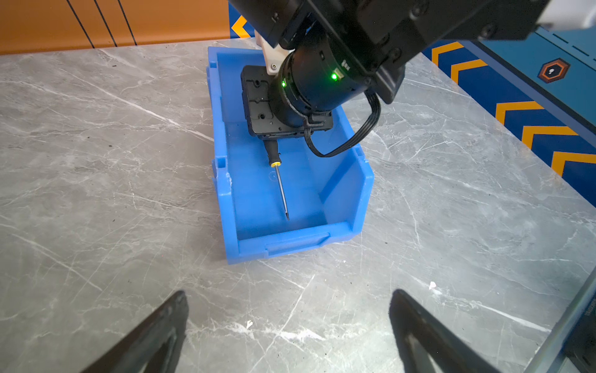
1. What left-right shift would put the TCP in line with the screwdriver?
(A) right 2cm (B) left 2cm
B
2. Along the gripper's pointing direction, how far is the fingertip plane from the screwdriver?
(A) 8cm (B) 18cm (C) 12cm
B
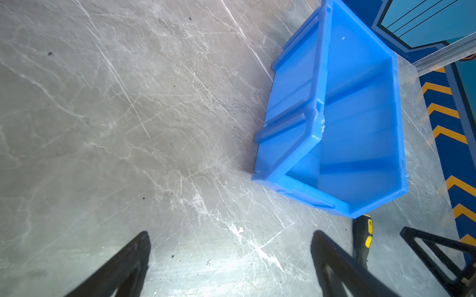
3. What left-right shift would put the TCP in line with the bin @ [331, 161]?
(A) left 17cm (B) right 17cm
B
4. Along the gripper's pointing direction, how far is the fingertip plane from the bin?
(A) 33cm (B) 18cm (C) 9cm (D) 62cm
B
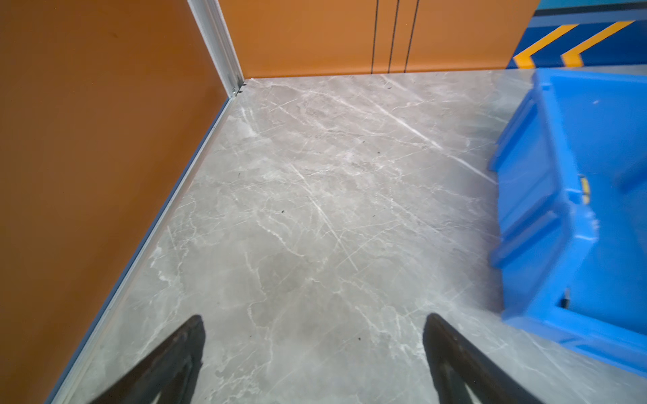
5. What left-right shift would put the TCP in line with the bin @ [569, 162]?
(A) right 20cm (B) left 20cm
A
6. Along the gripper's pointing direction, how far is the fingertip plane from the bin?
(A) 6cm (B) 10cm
B
